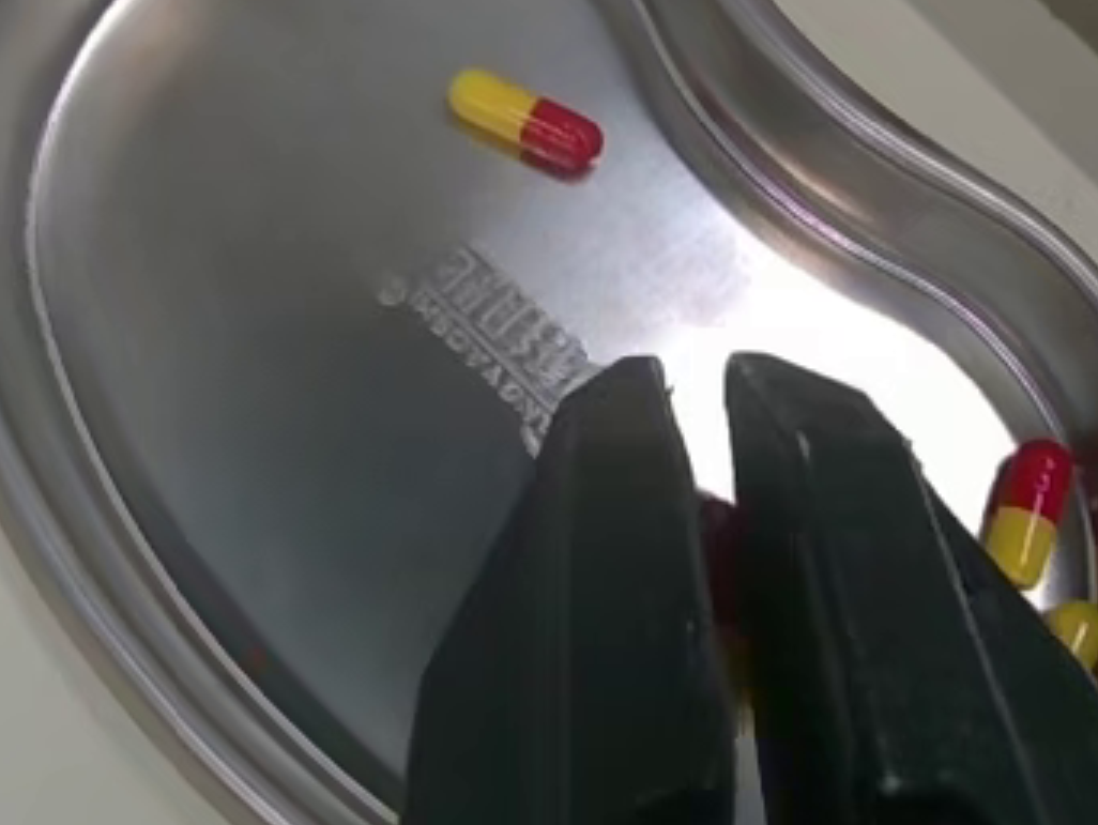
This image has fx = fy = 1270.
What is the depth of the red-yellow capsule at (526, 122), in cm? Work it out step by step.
True span ≈ 2.3 cm
Edges: (451, 85), (594, 156)
Span in the image = √((594 − 451)² + (156 − 85)²) = 160 px
Distance from the camera = focal length × true span / span in the image = 1270 × 2.3 / 160 = 18.3 cm
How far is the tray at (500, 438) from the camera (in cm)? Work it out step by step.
True span ≈ 11.3 cm
Edges: (194, 759), (842, 82)
Span in the image = √((842 − 194)² + (759 − 82)²) = 937 px
Distance from the camera = focal length × true span / span in the image = 1270 × 11.3 / 937 = 15.3 cm
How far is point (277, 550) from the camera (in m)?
0.158
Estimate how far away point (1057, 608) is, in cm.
15.7
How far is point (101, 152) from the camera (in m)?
0.177
